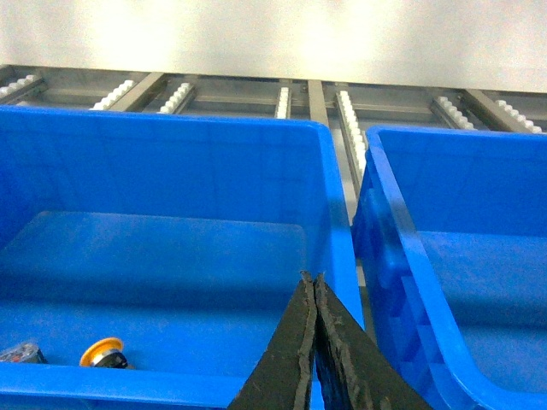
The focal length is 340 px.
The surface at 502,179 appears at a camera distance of 0.448m.
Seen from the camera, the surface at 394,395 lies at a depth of 0.061m.
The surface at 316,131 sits 0.397m from the camera.
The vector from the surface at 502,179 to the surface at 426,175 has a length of 0.101m.
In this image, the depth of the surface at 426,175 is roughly 0.444m.
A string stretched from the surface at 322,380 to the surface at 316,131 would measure 0.342m.
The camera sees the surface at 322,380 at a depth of 0.085m.
